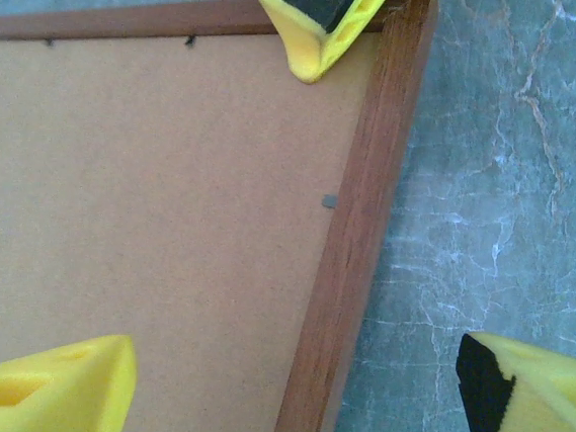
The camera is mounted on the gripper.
The camera depth at the board seen at x=151, y=185 is 21 cm.
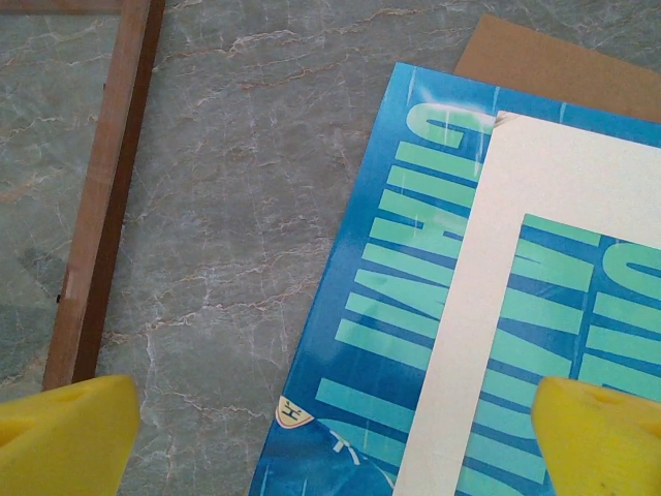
The camera depth at the mat seen at x=537, y=176 is 20 cm.
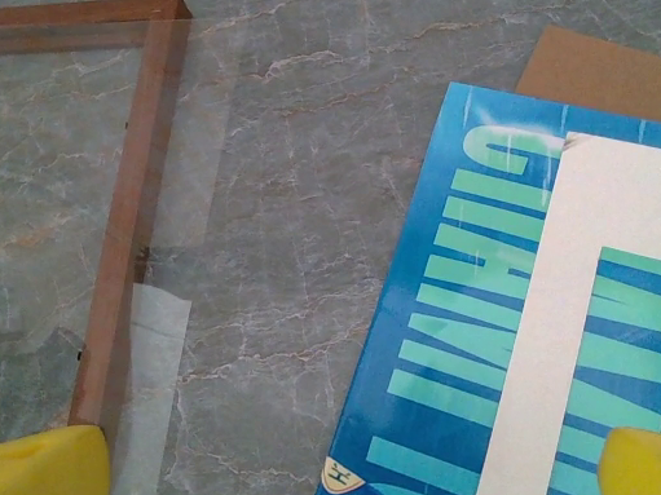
The camera depth at the mat seen at x=607, y=215 is 21 cm.
